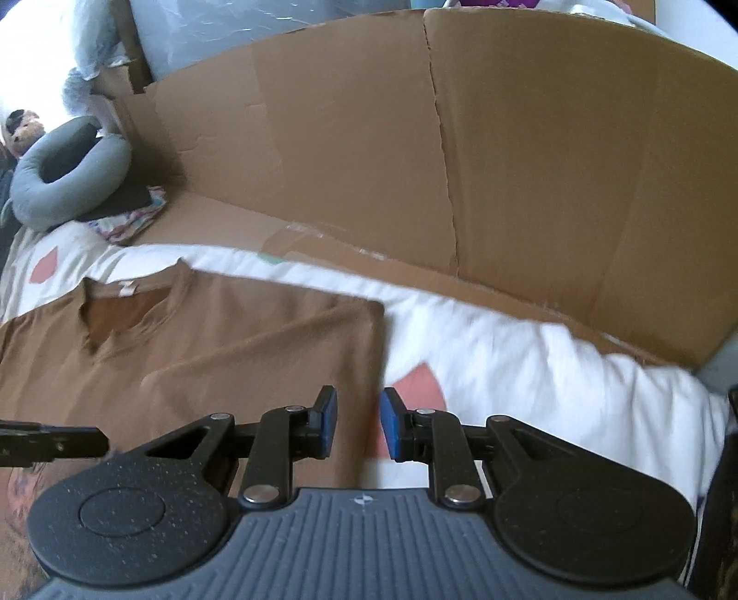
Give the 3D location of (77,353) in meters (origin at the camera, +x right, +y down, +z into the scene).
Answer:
(-0.312, 0.050, 0.277)

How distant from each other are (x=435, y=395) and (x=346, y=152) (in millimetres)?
203

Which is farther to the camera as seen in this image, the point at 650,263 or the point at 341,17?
the point at 341,17

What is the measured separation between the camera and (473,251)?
253mm

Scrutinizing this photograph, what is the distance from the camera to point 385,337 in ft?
0.773

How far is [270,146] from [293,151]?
40mm

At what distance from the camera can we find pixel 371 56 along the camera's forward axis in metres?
0.188

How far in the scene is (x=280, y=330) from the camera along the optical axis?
24.8cm

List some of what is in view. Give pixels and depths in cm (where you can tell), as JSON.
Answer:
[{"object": "large cardboard sheet", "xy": [415, 153], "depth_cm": 21.9}, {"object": "grey neck pillow", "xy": [65, 180]}]

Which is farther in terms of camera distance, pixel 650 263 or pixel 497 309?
pixel 497 309

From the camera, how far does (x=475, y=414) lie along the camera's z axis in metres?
0.188

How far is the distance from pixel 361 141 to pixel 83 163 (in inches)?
20.66

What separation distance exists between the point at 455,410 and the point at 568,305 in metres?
0.121

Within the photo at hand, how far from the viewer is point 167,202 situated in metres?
0.539

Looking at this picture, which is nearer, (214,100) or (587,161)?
(587,161)

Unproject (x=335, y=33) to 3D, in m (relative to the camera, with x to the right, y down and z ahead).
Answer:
(-0.019, -0.202, 0.191)

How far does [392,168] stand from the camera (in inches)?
9.63

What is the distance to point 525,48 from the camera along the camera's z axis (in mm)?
110
